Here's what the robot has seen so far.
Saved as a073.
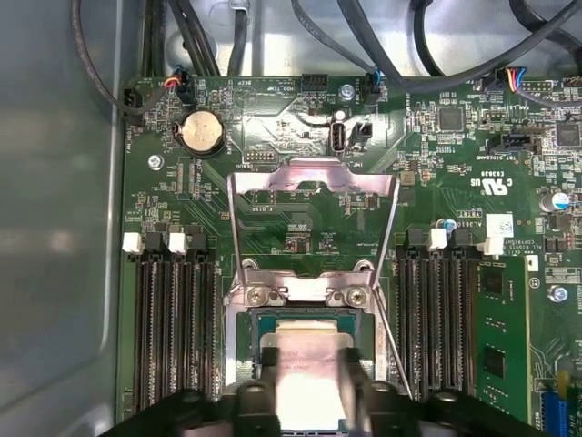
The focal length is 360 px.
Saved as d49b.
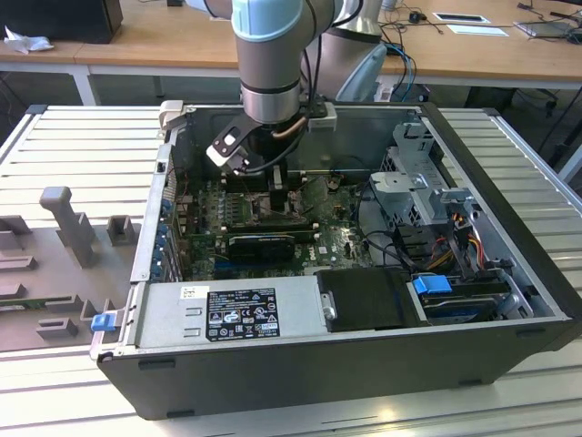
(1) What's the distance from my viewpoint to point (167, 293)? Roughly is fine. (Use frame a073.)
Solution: I'd say 17 centimeters.
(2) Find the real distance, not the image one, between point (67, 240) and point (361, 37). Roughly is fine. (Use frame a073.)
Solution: 14 centimeters or so.
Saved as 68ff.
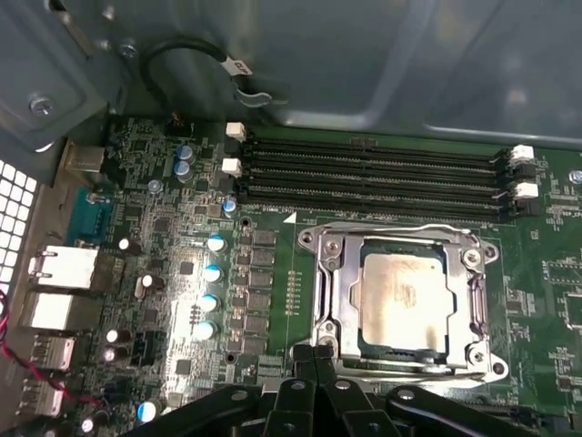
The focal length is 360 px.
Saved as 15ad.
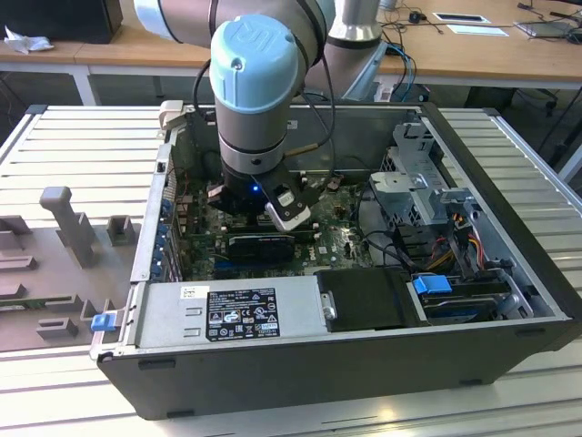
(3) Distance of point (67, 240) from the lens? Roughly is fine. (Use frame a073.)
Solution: Estimated at 14 centimeters.
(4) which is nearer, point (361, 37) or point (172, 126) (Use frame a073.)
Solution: Point (361, 37) is the nearer one.
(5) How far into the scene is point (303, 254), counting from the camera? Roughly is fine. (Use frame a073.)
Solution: Its depth is about 17 centimeters.
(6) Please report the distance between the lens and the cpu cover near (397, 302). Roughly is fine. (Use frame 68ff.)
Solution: Close to 17 centimeters.
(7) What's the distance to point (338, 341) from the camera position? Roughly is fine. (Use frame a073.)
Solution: Roughly 15 centimeters.
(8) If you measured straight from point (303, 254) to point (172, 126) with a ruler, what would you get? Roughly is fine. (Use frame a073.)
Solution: ~9 centimeters
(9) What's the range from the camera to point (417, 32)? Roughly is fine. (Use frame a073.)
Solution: It's 19 centimeters away.
